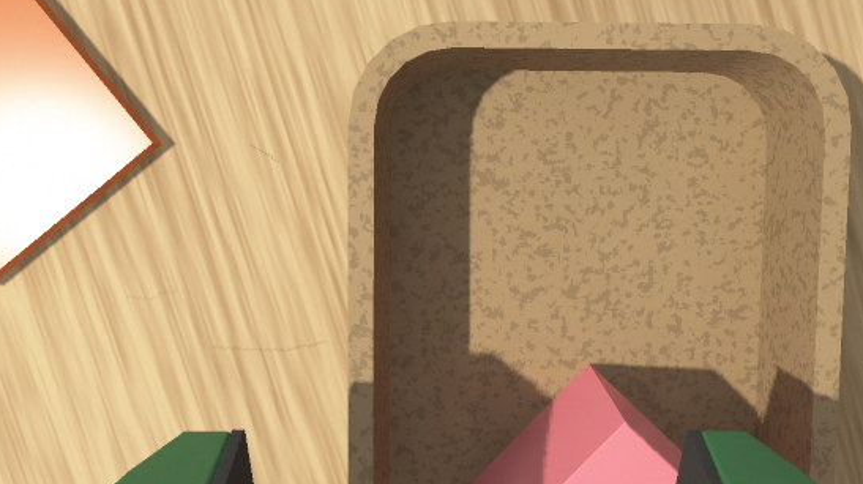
Please report the left/right offset of the tray at (581, 256) from the gripper.
A. 3 cm right
B. 3 cm left
A.

Figure out the three-component gripper-frame offset to the tile at (32, 123).
A. 11 cm right; 3 cm up; 9 cm forward
B. 11 cm left; 3 cm up; 9 cm forward
C. 11 cm right; 3 cm down; 9 cm forward
D. 11 cm left; 3 cm down; 9 cm forward
B.

What's the offset between my fingertips and the spot at (199, 32), per axis of my own frame?
A. 7 cm left; 5 cm up; 10 cm forward
B. 7 cm right; 5 cm up; 10 cm forward
C. 7 cm left; 5 cm down; 10 cm forward
D. 7 cm right; 5 cm down; 10 cm forward
A.

Side offset from my fingertips to the spot at (119, 43)?
A. 9 cm left
B. 9 cm right
A.

